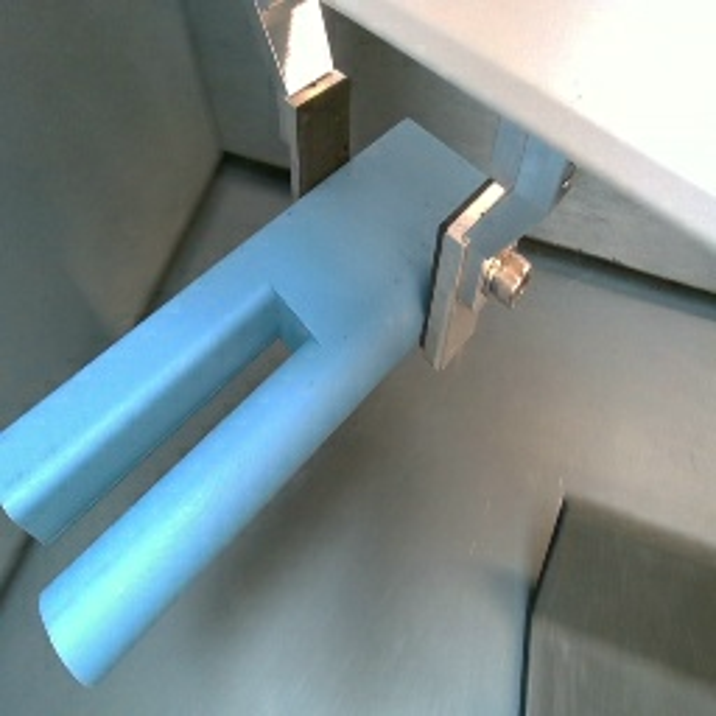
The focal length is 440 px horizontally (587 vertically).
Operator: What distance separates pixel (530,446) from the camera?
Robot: About 207mm from the camera.
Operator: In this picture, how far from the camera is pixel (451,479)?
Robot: 201mm.
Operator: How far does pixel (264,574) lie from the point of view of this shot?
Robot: Looks like 185mm.
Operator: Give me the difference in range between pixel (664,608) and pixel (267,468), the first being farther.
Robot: 39mm more distance.
